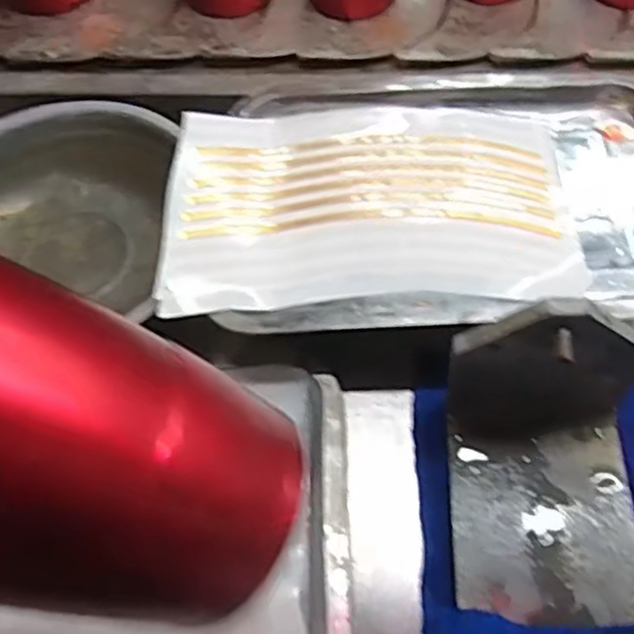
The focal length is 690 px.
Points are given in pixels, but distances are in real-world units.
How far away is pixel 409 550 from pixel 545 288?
16.8 cm

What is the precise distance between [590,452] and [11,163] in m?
0.421

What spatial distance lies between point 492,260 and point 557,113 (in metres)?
0.137

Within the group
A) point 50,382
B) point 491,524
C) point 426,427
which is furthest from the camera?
point 426,427

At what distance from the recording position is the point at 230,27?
565mm

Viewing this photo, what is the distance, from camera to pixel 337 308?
398 millimetres

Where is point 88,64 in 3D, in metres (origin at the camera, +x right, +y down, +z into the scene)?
(-0.176, -0.198, 0.553)

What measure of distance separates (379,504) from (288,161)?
221mm

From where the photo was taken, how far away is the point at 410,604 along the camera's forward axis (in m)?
0.370

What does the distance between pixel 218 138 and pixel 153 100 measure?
0.267 feet

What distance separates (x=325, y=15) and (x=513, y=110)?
193mm

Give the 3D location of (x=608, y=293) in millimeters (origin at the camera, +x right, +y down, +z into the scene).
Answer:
(170, -13, 384)

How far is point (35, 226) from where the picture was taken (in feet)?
1.639

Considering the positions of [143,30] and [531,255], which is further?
[143,30]

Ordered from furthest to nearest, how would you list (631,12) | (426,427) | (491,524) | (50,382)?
(631,12), (426,427), (491,524), (50,382)

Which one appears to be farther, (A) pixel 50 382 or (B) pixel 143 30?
(B) pixel 143 30

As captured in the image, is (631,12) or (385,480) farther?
(631,12)

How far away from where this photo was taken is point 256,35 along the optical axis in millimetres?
555

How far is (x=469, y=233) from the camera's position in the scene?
423 mm

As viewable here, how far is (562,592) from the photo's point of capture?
0.350m

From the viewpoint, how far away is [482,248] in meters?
0.417

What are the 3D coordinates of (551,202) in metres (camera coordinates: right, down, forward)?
(0.154, -0.075, 0.430)

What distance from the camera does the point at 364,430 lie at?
0.420 meters
